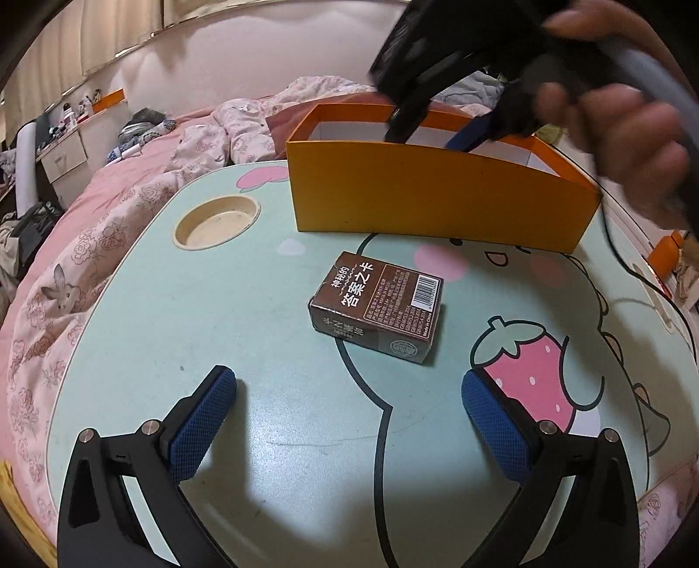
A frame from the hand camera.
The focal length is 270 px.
Does the brown carton located at <376, 313> measure less than 6.9cm in width? Answer yes or no.
Answer:
yes
Using the brown carton located at <376, 313> as the anchor, which vertical direction in the image is the orange box located at <437, 205>? Answer up or down.
Answer:
up
